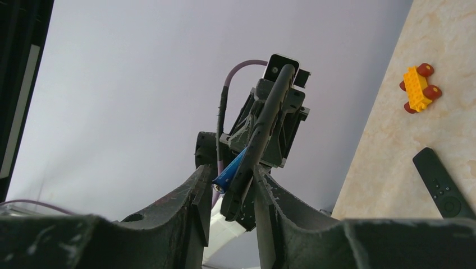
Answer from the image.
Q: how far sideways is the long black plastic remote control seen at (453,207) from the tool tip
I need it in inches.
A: 12.7 to the right
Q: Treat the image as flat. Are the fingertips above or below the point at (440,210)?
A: above
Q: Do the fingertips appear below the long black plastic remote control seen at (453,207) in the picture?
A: no
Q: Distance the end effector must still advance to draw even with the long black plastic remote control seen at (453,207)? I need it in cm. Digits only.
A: 6.7
